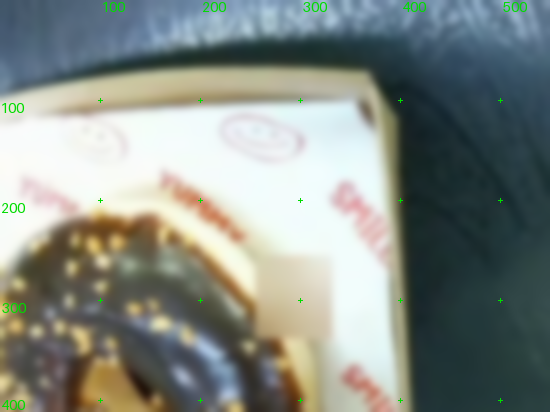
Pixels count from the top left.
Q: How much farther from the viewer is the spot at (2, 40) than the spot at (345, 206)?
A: 1.9 in
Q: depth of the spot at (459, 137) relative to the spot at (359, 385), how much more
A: 0.9 in
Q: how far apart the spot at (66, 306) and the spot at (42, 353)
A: 0.6 in
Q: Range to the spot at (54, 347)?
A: 6.4 in
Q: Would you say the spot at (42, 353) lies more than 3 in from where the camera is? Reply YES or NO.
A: YES
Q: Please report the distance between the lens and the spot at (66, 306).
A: 6.2 in
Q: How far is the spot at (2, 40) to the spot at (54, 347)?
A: 3.5 in
